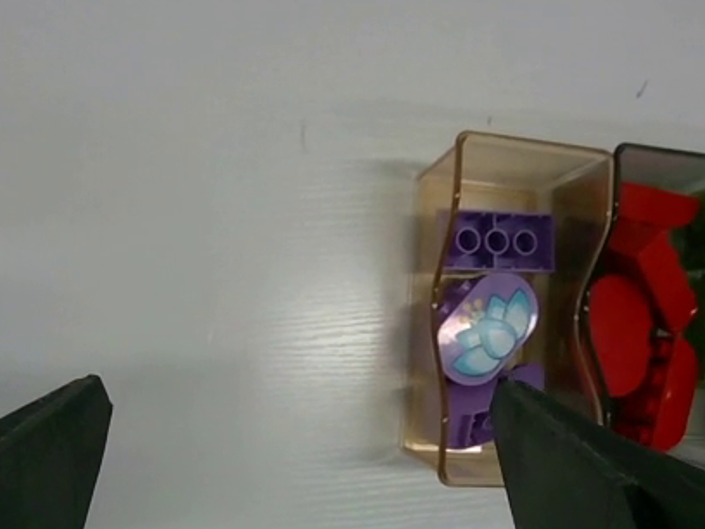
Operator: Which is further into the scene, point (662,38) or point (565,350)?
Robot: point (662,38)
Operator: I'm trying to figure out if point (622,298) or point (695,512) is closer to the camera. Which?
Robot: point (695,512)
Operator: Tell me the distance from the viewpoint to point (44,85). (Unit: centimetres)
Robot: 33.4cm
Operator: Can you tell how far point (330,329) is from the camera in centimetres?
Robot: 35.4cm
